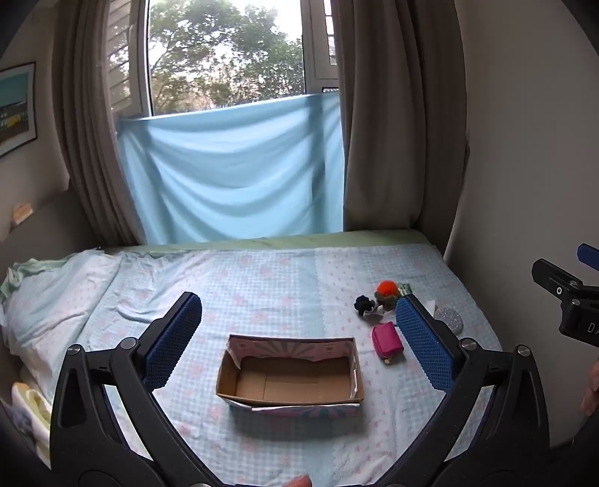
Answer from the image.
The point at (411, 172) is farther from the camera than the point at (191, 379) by 393 mm.
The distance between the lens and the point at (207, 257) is 952 mm.
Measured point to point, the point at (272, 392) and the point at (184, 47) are 1477 mm apart.
